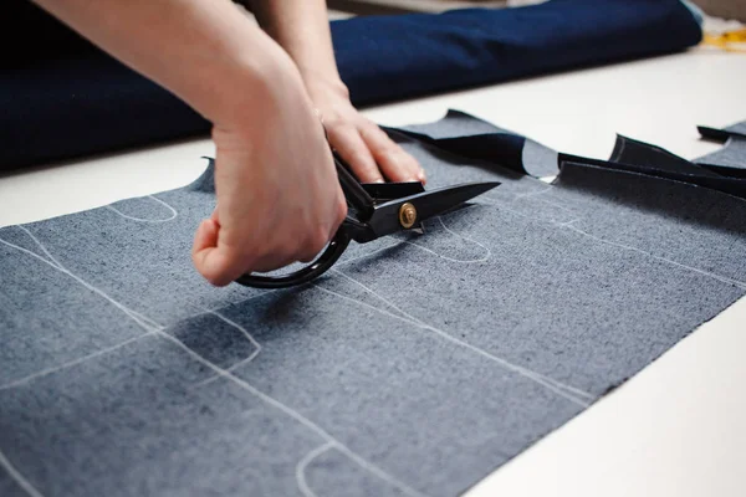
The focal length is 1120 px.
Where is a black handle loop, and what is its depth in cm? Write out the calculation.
Position in the image: (305, 271)
Edges: (245, 286), (348, 244)
Size in pixels = sqrt((348 - 245)^2 + (286 - 244)^2) = 111 px
Physical size: about 9.1 cm
Depth = focal length * physical size / size in pixels = 1120 * 9.1 / 111 = 91.8 cm
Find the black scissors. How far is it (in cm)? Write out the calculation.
Position in the image: (373, 219)
Edges: (241, 283), (495, 182)
Size in pixels = sqrt((495 - 241)^2 + (283 - 182)^2) = 273 px
Physical size: about 23.9 cm
Depth = focal length * physical size / size in pixels = 1120 * 23.9 / 273 = 98.1 cm
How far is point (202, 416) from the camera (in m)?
0.74
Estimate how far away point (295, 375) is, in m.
0.79
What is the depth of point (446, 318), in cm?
87.0
